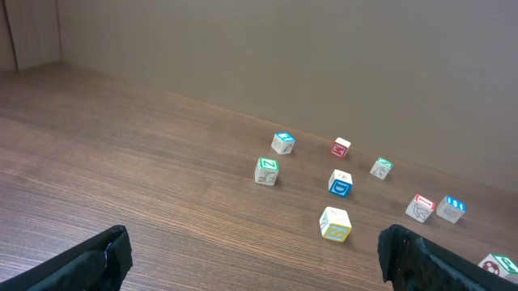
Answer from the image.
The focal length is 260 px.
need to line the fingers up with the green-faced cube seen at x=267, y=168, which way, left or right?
Right, I think.
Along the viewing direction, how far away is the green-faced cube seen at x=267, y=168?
Its depth is about 40 cm.
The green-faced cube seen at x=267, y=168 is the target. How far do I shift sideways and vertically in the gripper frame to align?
It's 1 cm right and 13 cm down in the gripper's frame.
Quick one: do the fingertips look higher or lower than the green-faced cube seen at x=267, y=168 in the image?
The fingertips are lower in the image.
